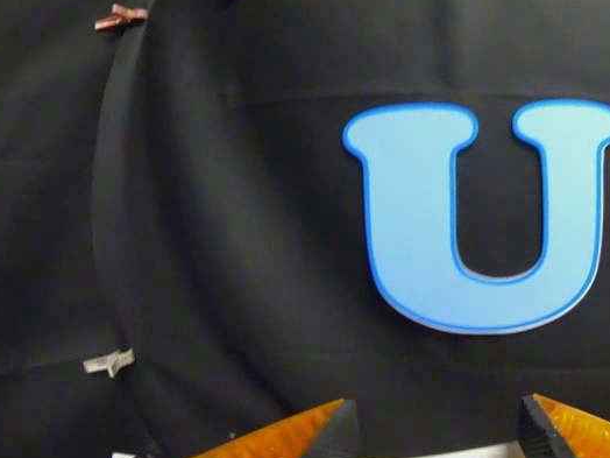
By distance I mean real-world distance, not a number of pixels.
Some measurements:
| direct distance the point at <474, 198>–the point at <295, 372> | 14.6 in. |
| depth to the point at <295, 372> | 20.2 in. |
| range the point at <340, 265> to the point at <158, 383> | 19.5 in. |
